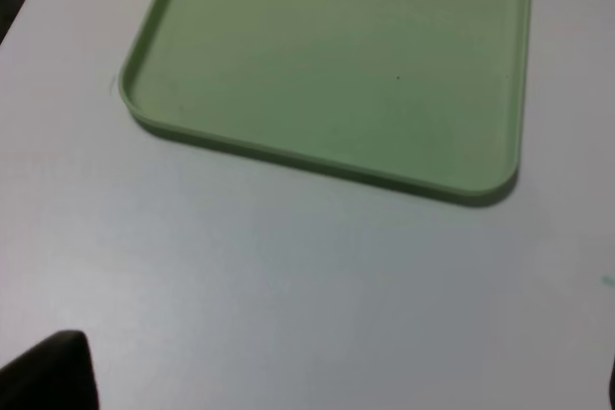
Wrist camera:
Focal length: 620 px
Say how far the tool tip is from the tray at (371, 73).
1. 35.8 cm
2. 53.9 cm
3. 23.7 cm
1.
